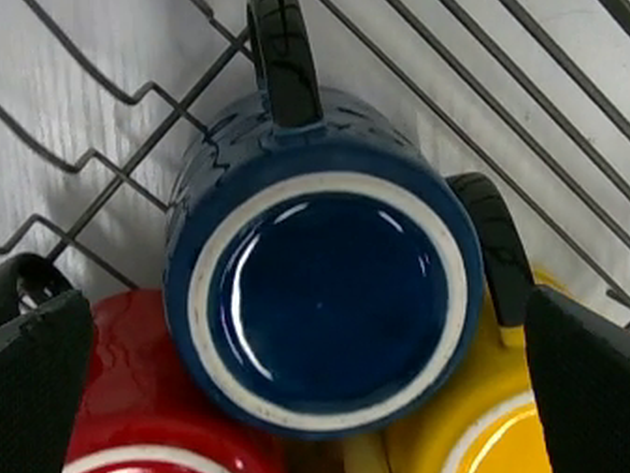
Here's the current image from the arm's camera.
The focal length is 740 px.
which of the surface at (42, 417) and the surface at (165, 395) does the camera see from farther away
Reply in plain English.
Of the surface at (42, 417) and the surface at (165, 395), the one with the larger depth is the surface at (165, 395).
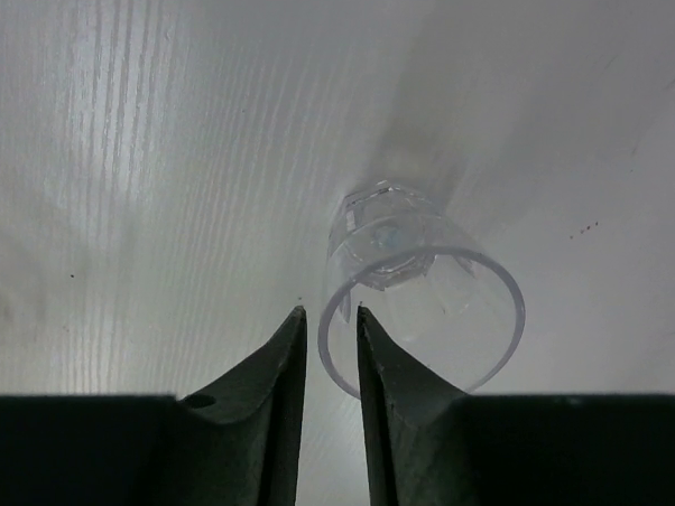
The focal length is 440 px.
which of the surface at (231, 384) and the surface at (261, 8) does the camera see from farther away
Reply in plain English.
Of the surface at (231, 384) and the surface at (261, 8), the one with the larger depth is the surface at (261, 8).
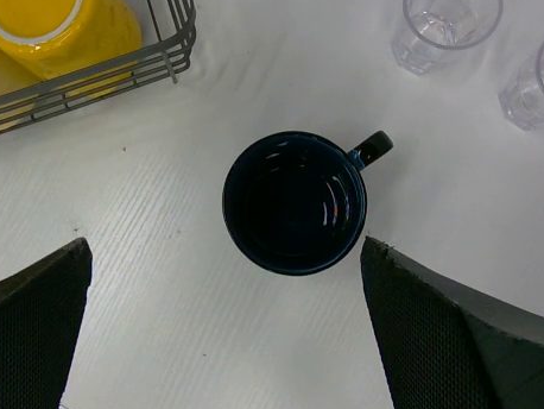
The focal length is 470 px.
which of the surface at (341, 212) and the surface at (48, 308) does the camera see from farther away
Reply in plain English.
Of the surface at (341, 212) and the surface at (48, 308), the one with the larger depth is the surface at (341, 212).
